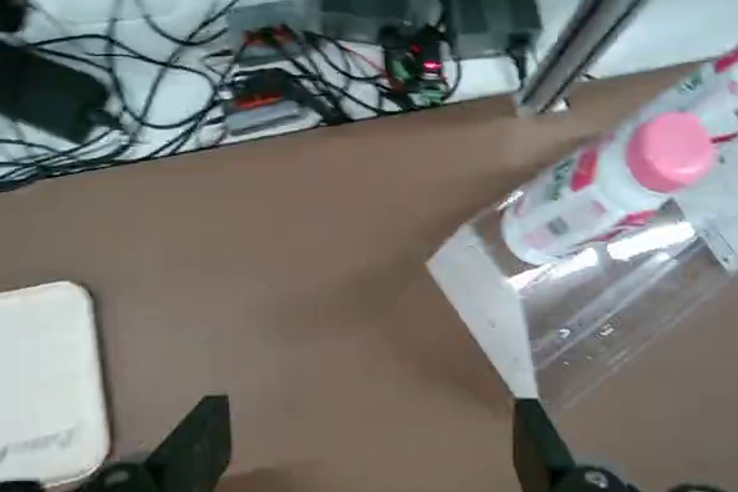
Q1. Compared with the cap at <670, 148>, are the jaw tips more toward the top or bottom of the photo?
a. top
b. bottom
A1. b

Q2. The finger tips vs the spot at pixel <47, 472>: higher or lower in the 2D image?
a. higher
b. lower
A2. a

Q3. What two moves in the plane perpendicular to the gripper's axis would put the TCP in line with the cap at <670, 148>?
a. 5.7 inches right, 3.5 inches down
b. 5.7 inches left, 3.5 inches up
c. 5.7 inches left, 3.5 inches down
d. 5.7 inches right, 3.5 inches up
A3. d

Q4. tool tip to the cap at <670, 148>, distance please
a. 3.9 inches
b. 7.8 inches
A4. b

